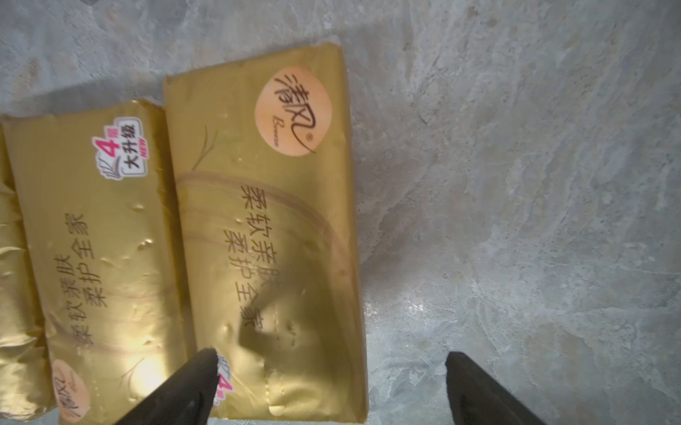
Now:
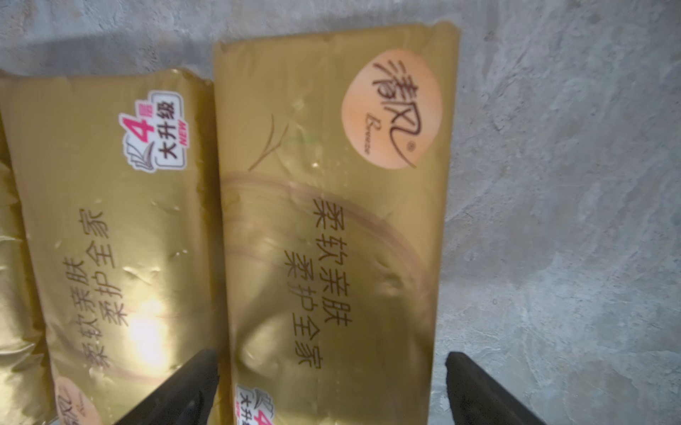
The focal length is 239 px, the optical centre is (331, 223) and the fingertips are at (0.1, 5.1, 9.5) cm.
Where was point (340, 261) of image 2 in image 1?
[267, 234]
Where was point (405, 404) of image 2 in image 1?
[335, 352]
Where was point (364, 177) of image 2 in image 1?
[276, 165]
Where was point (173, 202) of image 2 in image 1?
[138, 202]
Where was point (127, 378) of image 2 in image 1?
[108, 352]
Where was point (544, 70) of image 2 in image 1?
[457, 69]
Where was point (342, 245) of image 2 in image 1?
[266, 221]
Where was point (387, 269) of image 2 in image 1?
[305, 236]
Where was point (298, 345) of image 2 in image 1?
[242, 310]
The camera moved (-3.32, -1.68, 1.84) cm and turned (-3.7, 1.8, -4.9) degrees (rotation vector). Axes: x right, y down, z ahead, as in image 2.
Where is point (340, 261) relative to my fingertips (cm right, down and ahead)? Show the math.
In image 1: (267, 234)
Lens distortion: small
Corrected for the turn = (267, 234) rotated by (3.7, -1.8, 4.9) degrees = (259, 213)
Disparity in x = 259 - 340 = -81 px
Pixels from centre = 259 - 331 = -72 px
Depth = (focal length * move right - pixels from centre * move ahead) / disparity = (239 * (-3.32) - (-72) * 1.84) / (-81) = (-793.48 - (-132.48)) / (-81) = -661 / (-81) = 8.2 cm
Right of the camera = (x - centre x) * depth / focal length = (340 - 331) * 8.2 / 239 = 0.3 cm
Down from the camera = (y - centre y) * depth / focal length = (261 - 223) * 8.2 / 239 = 1.3 cm
Offset = (right, down, depth) - fingertips = (0.3, 1.3, 8.2) - (0.1, 5.1, 9.5) = (0.2, -3.8, -1.3) cm
If I closed now, would that point be between the fingertips? no
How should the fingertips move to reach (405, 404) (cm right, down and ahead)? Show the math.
In image 1: (335, 352)
Lens distortion: small
Corrected for the turn = (335, 352) rotated by (3.7, -1.8, 4.9) degrees = (317, 332)
Disparity in x = 317 - 405 = -88 px
Pixels from centre = 317 - 331 = -14 px
Depth = (focal length * move right - pixels from centre * move ahead) / disparity = (239 * (-3.32) - (-14) * 1.84) / (-88) = (-793.48 - (-25.76)) / (-88) = -767.72 / (-88) = 8.7 cm
Right of the camera ~ 2.7 cm
Down from the camera ~ 6.2 cm
Offset = (right, down, depth) - fingertips = (2.7, 6.2, 8.7) - (0.1, 5.1, 9.5) = (2.6, 1.1, -0.8) cm
If I closed now, would that point be between the fingertips? maybe
